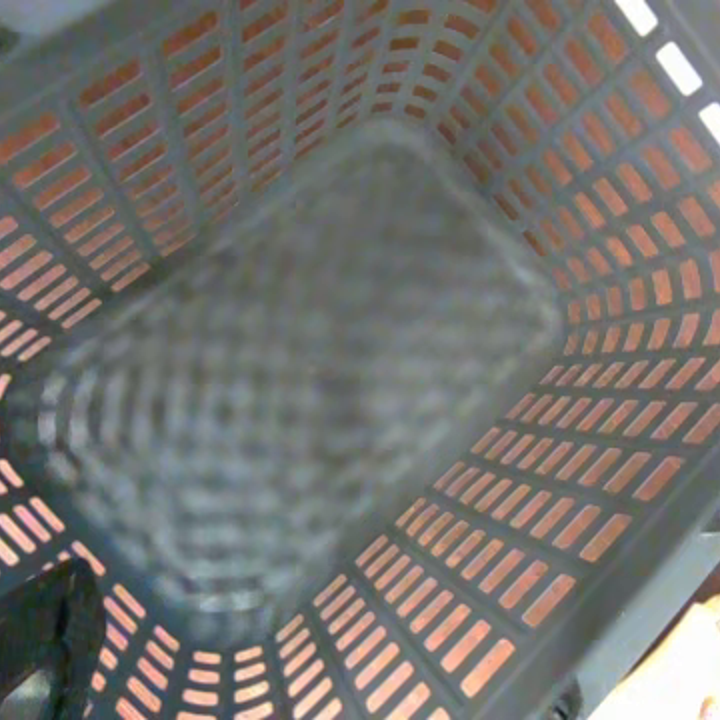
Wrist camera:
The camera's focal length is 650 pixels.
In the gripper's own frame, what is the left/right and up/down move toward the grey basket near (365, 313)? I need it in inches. 1.8 left; 4.1 down
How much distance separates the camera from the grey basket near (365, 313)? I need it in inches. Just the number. 18.5
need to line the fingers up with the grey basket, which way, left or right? left
